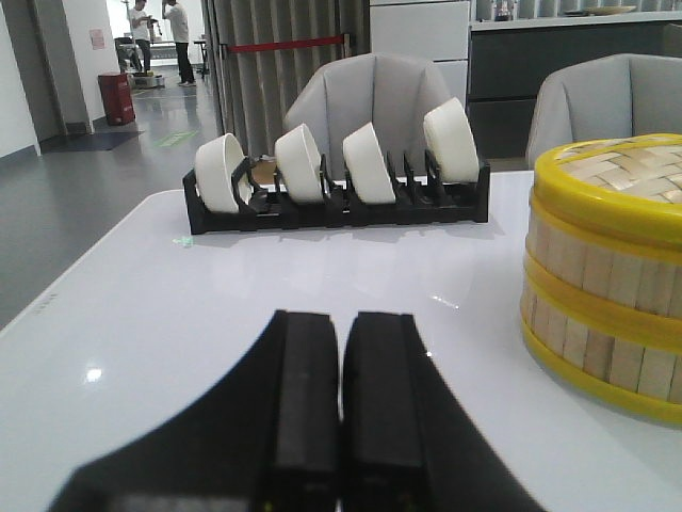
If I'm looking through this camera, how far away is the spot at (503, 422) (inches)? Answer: About 14.2 in.
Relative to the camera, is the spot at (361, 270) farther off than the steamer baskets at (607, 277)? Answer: Yep.
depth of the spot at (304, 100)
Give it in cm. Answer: About 152.2 cm.
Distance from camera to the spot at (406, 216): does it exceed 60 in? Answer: Nope.
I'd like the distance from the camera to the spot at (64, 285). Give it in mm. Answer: About 594 mm.
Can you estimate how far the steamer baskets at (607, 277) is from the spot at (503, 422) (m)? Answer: About 0.120 m.
